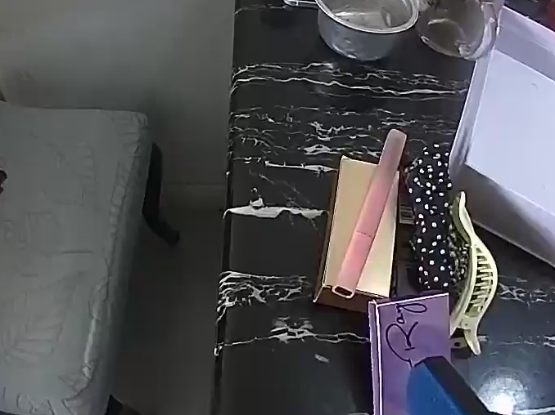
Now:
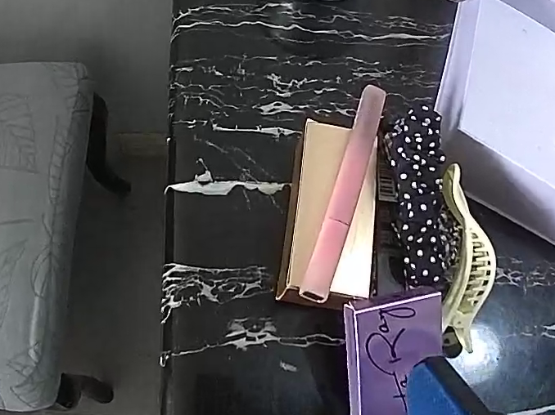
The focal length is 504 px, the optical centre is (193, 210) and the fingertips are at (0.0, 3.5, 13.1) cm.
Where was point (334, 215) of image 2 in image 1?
[361, 229]
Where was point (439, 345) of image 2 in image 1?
[449, 345]
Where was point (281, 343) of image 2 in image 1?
[316, 338]
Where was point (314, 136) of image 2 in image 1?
[347, 169]
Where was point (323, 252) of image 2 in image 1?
[352, 257]
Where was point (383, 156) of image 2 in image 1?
[403, 186]
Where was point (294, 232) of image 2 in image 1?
[329, 244]
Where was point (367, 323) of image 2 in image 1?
[387, 314]
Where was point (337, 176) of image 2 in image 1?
[365, 199]
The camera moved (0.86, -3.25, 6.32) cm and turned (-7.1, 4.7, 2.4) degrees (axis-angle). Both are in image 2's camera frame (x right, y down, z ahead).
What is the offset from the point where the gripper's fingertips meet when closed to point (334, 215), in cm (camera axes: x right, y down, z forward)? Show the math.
In image 1: (361, 229)
Lens distortion: small
Corrected for the turn = (361, 229) rotated by (7.1, -4.7, -2.4) degrees = (316, 161)
Parallax in y = 161 - 215 = -54 px
Pixels from centre = 161 - 210 = -49 px
Depth = (focal length * move down - pixels from centre * move ahead) / parallax = (504 * (-3.25) - (-49) * 6.32) / (-54) = (-1638 - (-309.68)) / (-54) = -1328.32 / (-54) = 24.6 cm
Right of the camera ~ 7.1 cm
Down from the camera ~ 0.3 cm
From the fingertips = (right, down, depth) - fingertips = (7.1, 0.3, 24.6) - (0.0, 3.5, 13.1) = (7.1, -3.2, 11.5) cm
Between the fingers? no
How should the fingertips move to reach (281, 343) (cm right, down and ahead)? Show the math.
In image 1: (316, 338)
Lens distortion: small
Corrected for the turn = (316, 338) rotated by (7.1, -4.7, -2.4) degrees = (274, 268)
Parallax in y = 268 - 343 = -75 px
Pixels from centre = 268 - 210 = 58 px
Depth = (focal length * move down - pixels from centre * move ahead) / parallax = (504 * (-3.25) - 58 * 6.32) / (-75) = (-1638 - 366.56) / (-75) = -2004.56 / (-75) = 26.7 cm
Right of the camera ~ 4.8 cm
Down from the camera ~ 7.4 cm
From the fingertips = (right, down, depth) - fingertips = (4.8, 7.4, 26.7) - (0.0, 3.5, 13.1) = (4.8, 3.9, 13.6) cm
Between the fingers? no
